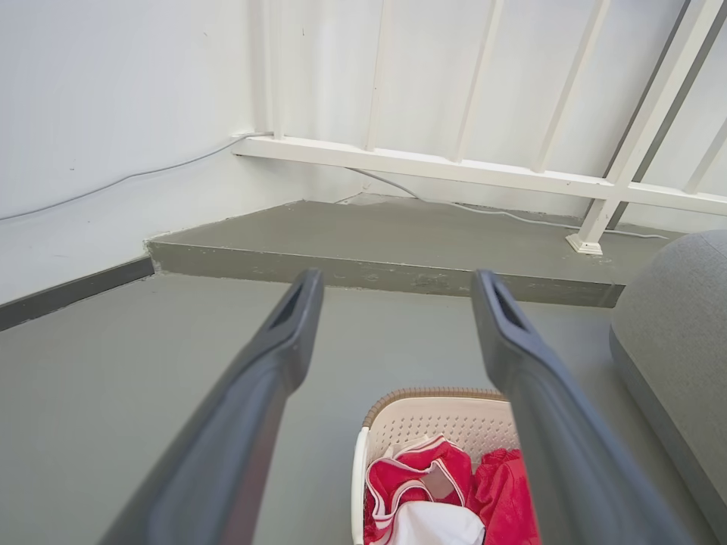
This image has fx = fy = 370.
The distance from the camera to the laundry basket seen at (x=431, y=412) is 480mm.
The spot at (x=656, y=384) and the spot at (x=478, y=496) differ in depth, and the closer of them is the spot at (x=478, y=496).
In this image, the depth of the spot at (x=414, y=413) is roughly 477mm.
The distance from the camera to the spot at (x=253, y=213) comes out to 887mm.
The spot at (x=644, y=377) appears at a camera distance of 562mm.
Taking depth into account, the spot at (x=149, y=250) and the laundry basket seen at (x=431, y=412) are 637mm apart.
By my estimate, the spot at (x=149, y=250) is 763mm from the camera.
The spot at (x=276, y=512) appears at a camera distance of 469mm.
